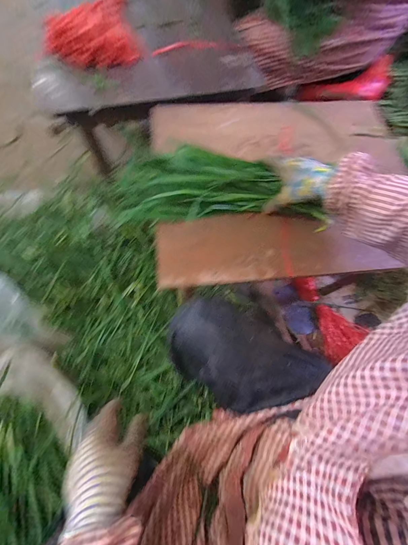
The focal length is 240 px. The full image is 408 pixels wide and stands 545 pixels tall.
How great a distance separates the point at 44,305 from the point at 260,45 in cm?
100.1

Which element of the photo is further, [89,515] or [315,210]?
[315,210]

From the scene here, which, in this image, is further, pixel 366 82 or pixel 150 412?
pixel 366 82

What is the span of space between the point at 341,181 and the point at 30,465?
86.4 centimetres

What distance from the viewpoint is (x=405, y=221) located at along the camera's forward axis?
0.321 meters

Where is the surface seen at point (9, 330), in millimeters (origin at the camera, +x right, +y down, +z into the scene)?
(-527, 156, 637)

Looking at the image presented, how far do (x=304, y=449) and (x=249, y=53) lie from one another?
100.2 centimetres

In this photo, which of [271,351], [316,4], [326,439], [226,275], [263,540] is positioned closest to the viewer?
[263,540]

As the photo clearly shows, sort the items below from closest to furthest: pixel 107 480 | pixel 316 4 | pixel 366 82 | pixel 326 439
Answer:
pixel 326 439 → pixel 107 480 → pixel 316 4 → pixel 366 82

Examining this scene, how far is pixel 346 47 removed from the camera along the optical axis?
668 mm

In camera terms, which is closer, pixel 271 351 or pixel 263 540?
pixel 263 540

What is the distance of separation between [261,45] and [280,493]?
101.6 cm

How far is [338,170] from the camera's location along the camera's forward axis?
367 millimetres

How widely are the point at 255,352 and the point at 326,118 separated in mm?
604

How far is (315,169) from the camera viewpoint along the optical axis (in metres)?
0.408

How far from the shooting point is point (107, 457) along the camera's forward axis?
0.931ft

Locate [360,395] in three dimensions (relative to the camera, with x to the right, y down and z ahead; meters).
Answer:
(0.152, 0.119, 0.229)

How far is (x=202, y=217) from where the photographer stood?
0.476m

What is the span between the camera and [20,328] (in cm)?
64.6

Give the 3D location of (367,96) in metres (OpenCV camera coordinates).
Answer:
(0.562, -0.604, 0.810)

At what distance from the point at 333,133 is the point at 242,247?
1.334ft

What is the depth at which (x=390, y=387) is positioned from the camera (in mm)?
212

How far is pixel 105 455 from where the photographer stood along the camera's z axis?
0.935ft
